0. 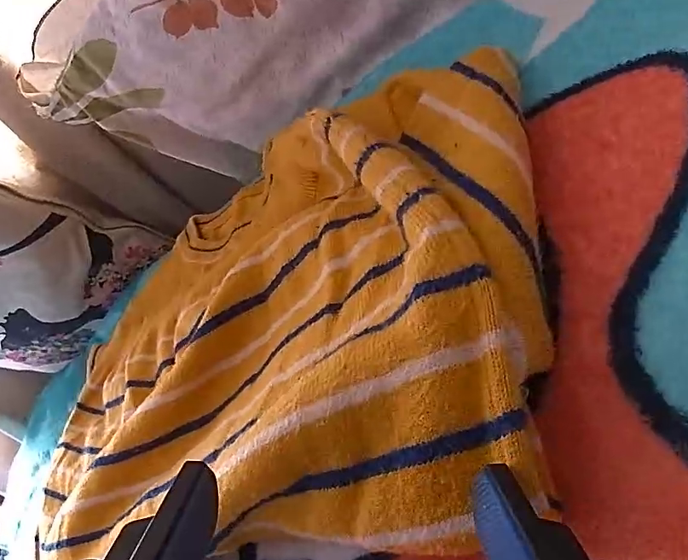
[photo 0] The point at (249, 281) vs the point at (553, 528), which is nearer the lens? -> The point at (553, 528).
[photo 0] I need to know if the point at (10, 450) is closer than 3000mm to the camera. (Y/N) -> Y.
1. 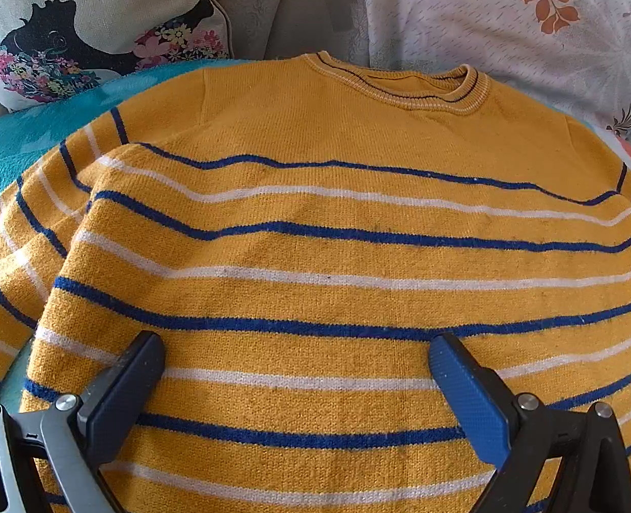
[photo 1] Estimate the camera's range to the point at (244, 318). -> Roughly 107mm.
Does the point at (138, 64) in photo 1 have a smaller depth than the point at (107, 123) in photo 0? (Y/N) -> Y.
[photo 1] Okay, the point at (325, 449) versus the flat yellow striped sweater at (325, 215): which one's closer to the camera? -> The point at (325, 449).
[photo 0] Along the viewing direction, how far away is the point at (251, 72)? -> Roughly 340mm.
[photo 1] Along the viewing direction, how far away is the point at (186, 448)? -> Roughly 83mm.
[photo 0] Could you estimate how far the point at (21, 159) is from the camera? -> Roughly 462mm.
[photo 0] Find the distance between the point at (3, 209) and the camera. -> Roughly 403mm.
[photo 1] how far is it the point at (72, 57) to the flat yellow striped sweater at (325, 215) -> Roughly 274mm.
